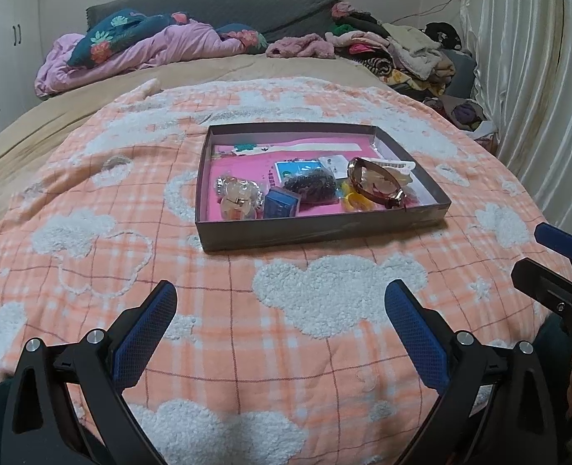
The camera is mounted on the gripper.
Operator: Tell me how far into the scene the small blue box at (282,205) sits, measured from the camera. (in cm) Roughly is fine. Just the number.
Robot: 24
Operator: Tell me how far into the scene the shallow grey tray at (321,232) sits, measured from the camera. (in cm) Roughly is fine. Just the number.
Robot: 26
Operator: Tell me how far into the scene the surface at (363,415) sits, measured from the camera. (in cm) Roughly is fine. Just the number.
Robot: 16
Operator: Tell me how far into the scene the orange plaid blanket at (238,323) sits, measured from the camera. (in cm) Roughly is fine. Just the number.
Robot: 20
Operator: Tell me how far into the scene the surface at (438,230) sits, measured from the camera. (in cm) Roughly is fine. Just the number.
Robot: 29
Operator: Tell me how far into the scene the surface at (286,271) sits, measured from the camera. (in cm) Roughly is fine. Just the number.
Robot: 24
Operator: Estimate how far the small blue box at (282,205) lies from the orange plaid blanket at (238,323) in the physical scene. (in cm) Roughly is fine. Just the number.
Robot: 12
